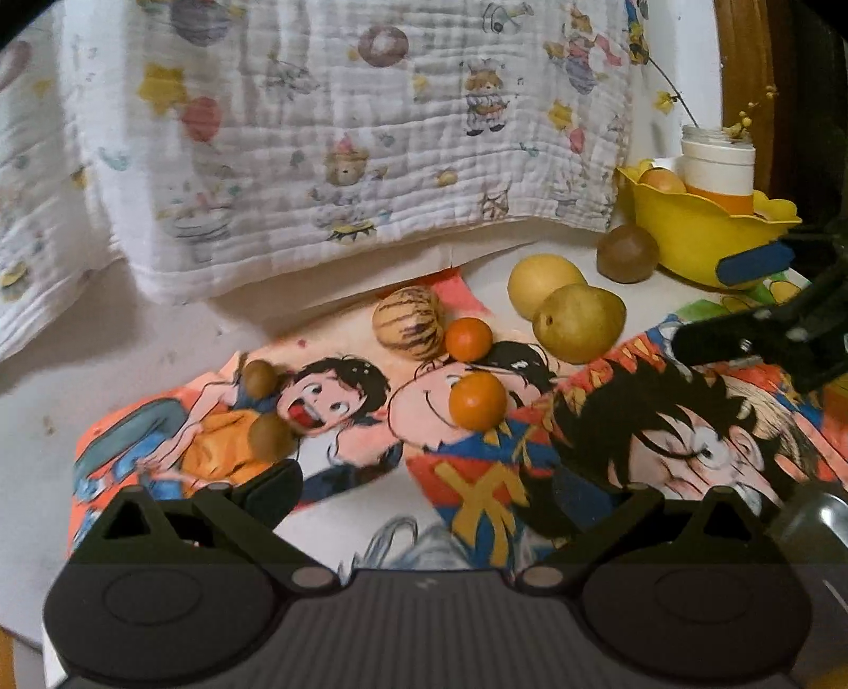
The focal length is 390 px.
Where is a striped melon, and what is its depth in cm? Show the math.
Pixel: (407, 324)
Endpoints: (371, 317), (445, 326)
Size in pixels = √((445 - 371)² + (326 - 317)²) = 75 px
Physical size ≈ 5.3 cm
Depth = focal length · physical size / size in pixels = 390 · 5.3 / 75 = 27.6 cm
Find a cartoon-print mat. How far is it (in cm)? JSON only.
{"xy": [663, 435], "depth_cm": 19.9}
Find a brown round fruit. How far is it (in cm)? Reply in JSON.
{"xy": [628, 253], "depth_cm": 33.3}
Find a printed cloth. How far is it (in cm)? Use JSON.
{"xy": [345, 133], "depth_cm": 21.9}
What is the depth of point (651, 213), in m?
0.319
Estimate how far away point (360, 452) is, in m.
0.224
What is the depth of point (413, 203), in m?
0.270
